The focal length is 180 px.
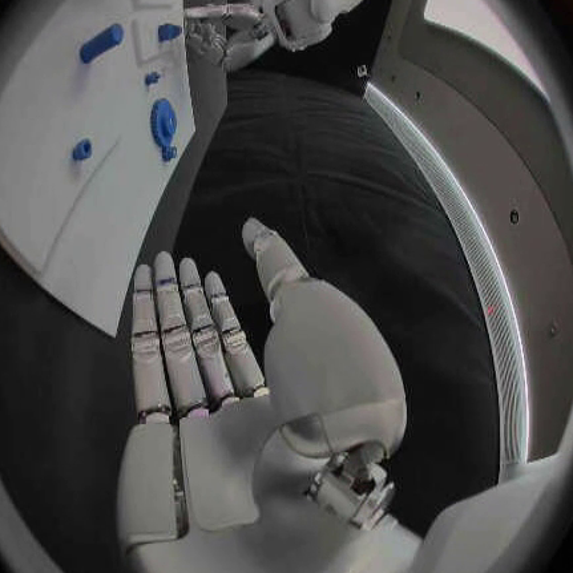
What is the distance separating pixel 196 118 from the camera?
1.041 feet

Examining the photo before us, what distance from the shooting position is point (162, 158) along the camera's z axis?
0.693 feet

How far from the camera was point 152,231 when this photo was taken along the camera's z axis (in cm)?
22.1

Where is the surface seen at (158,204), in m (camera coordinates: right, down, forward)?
(-0.209, -0.112, 0.234)

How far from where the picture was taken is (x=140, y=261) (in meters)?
0.19

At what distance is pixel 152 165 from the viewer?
0.19 m

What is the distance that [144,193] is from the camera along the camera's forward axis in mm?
180

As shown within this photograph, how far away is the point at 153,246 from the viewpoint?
228 mm

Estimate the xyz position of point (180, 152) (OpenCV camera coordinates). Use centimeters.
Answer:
(-20.2, -21.3, 26.9)

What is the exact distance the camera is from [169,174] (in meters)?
0.24

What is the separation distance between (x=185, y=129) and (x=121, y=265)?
267 millimetres

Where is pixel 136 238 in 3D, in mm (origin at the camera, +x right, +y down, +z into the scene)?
(-193, -51, 174)

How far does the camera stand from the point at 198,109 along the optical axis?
0.32 meters
